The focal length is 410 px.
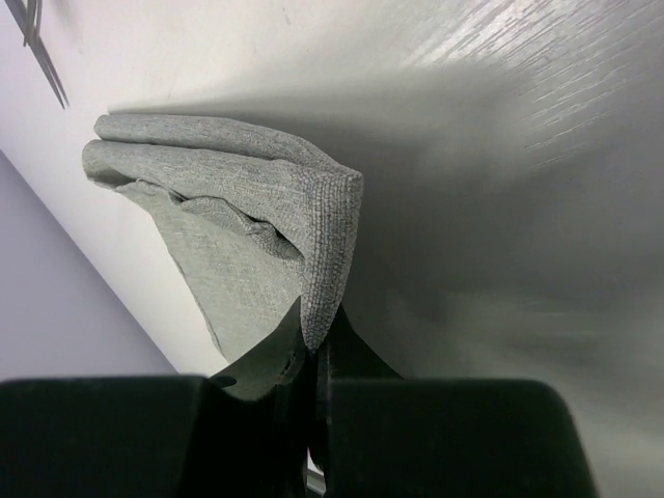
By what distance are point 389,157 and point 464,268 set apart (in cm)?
4.3

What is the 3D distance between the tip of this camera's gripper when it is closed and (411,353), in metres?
0.057

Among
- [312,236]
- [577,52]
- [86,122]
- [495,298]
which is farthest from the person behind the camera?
[86,122]

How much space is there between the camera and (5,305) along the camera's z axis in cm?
61.6

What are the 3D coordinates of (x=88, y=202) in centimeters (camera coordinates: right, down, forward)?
(-25.7, -5.1, 42.5)

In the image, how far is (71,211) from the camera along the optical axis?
0.513 metres

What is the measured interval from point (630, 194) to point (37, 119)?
46.1 centimetres

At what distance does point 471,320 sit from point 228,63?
5.14 inches

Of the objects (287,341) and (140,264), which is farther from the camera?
(140,264)

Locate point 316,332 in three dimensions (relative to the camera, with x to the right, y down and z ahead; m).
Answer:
(-0.004, 0.021, 0.105)

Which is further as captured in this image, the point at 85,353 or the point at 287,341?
the point at 85,353

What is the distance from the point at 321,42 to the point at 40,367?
710 mm

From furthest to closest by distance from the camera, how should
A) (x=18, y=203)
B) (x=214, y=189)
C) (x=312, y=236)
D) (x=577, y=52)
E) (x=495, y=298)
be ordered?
1. (x=18, y=203)
2. (x=214, y=189)
3. (x=495, y=298)
4. (x=312, y=236)
5. (x=577, y=52)

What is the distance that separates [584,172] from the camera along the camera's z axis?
0.093 metres

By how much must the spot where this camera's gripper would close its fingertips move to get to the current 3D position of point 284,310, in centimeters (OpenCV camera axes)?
(-2.1, 1.1, 6.6)

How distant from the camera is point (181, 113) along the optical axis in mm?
199

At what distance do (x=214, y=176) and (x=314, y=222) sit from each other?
6.6cm

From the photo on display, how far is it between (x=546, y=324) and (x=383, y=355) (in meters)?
0.088

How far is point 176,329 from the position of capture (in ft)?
1.579

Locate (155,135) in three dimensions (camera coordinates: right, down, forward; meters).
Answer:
(-0.083, -0.054, 0.190)

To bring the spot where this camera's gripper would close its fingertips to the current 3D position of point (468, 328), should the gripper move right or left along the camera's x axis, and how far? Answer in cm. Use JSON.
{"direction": "right", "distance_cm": 5.4}

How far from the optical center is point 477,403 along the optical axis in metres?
0.032

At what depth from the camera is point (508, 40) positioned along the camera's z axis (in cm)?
8.9

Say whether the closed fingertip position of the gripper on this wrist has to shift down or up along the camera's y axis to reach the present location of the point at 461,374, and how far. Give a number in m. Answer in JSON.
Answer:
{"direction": "down", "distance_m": 0.031}

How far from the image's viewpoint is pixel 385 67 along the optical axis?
11.2cm

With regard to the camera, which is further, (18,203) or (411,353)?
(18,203)

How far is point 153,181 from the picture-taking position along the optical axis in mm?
201
